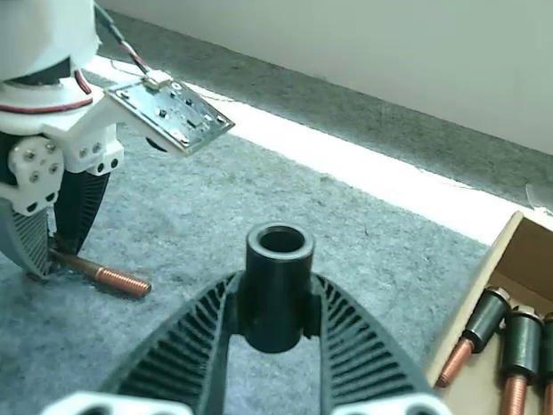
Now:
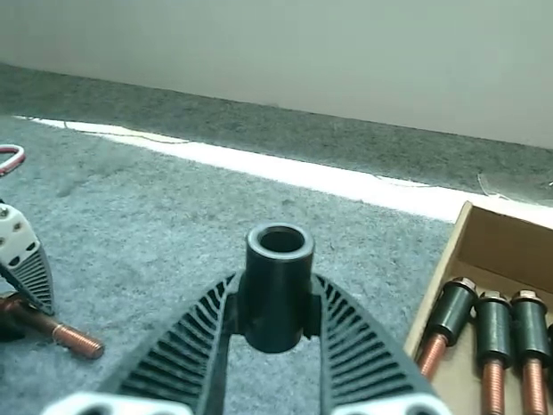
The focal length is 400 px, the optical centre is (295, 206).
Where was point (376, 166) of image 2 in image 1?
[419, 159]
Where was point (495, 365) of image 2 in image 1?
[519, 380]
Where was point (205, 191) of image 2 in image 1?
[245, 153]
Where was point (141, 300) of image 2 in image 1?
[172, 251]
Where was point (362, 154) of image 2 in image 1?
[407, 144]
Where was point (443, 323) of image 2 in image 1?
[473, 329]
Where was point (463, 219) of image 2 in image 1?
[513, 229]
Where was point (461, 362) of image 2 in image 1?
[484, 371]
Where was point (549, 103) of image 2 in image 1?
out of view
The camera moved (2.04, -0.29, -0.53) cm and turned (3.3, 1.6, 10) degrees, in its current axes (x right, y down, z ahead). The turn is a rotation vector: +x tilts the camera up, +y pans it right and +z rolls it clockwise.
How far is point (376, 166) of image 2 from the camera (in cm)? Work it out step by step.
In image 1: (419, 159)
Lens distortion: small
Without the rotation = (419, 159) rotated by (-3.3, -1.6, -10) degrees = (398, 163)
Parallax in x = 398 − 376 = 22 px
Pixels from centre = 398 − 295 = 103 px
Depth = (focal length × move right − pixels from centre × move ahead) ÷ parallax = (400 × 2.04 − 103 × (-0.53)) ÷ 22 = (816 − (-54.59)) ÷ 22 = 870.59 ÷ 22 = 39.6 cm
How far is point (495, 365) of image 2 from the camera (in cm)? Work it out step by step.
In image 1: (519, 380)
Lens distortion: small
Without the rotation = (519, 380) rotated by (-3.3, -1.6, -10) degrees = (539, 363)
Parallax in x = 539 − 495 = 44 px
Pixels from centre = 539 − 295 = 244 px
Depth = (focal length × move right − pixels from centre × move ahead) ÷ parallax = (400 × 2.04 − 244 × (-0.53)) ÷ 44 = (816 − (-129.32)) ÷ 44 = 945.32 ÷ 44 = 21.5 cm
